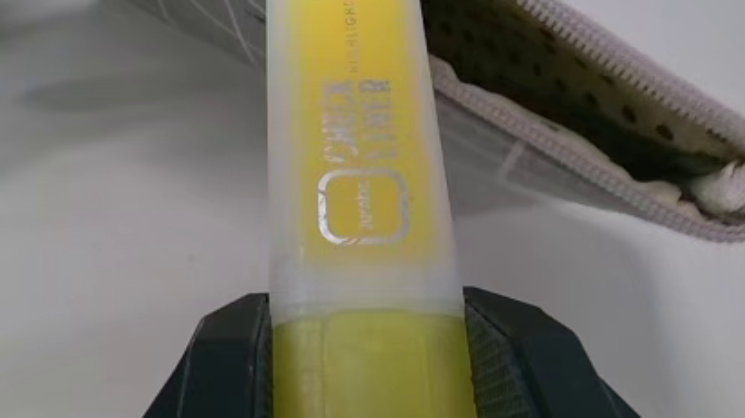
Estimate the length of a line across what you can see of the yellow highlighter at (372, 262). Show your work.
True span ≈ 2.4 cm
Opposite edges: (271, 265), (453, 260)
Span in the image = √((453 − 271)² + (265 − 260)²) = 182 px
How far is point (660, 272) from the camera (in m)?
0.236
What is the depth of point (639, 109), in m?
0.137
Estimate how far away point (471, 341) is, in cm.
8.8
